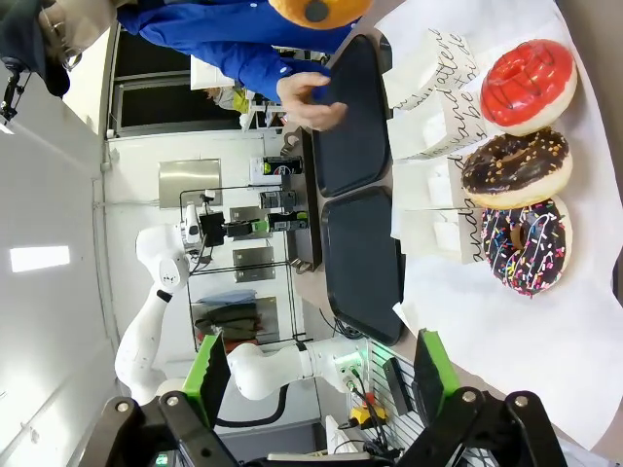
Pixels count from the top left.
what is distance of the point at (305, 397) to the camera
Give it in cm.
452.3 centimetres
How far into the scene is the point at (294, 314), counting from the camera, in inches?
178.7 inches
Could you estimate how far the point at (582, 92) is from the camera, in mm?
197 millimetres
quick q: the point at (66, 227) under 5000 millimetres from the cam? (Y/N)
Y
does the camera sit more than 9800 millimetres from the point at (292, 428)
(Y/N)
N
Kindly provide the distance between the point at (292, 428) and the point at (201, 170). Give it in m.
3.749 metres
